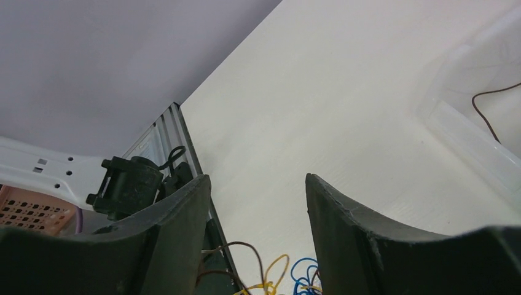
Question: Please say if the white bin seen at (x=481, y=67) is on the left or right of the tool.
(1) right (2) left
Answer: 1

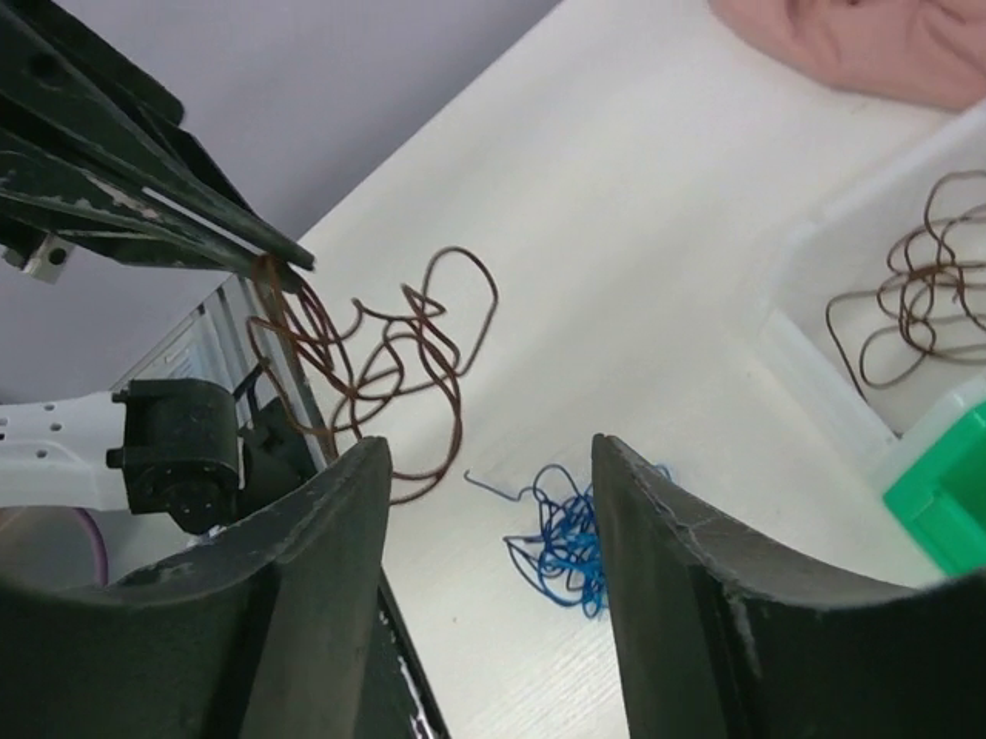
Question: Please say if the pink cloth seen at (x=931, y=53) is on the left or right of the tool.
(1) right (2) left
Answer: 1

